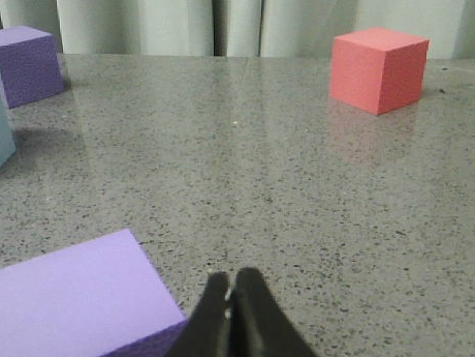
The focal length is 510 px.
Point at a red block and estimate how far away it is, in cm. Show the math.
Location: (377, 63)
Edges: (332, 63), (421, 78)
Size in pixels = √((421 − 332)² + (78 − 63)²) = 90 px
True size ≈ 8.3 cm
Distance = focal length × true size ÷ size in pixels = 510 × 8.3 ÷ 90 = 47.0 cm
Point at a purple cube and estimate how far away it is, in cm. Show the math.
Location: (26, 55)
Edges: (19, 26), (36, 100)
Size in pixels = √((36 − 19)² + (100 − 26)²) = 76 px
True size ≈ 7.8 cm
Distance = focal length × true size ÷ size in pixels = 510 × 7.8 ÷ 76 = 52.3 cm
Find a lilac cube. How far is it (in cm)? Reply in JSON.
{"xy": [76, 321], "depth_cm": 16.9}
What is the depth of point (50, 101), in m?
0.506
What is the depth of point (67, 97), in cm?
51.3
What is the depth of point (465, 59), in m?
0.600
